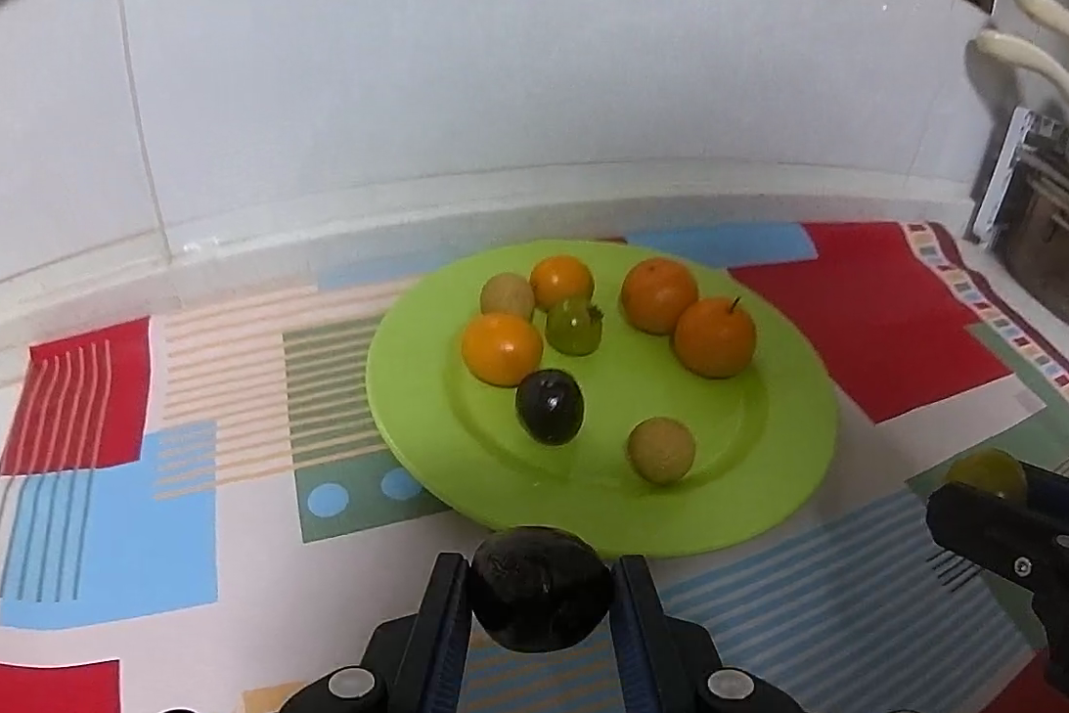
> To keep a napkin apart from the green plate seen at (792,441), which side of the photo, right or left, should it be placed on? Answer in JSON.
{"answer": "left"}
> Poking the green plate seen at (792,441) so it moves away from the image's vertical centre line: right or left side? Answer in JSON.
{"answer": "left"}
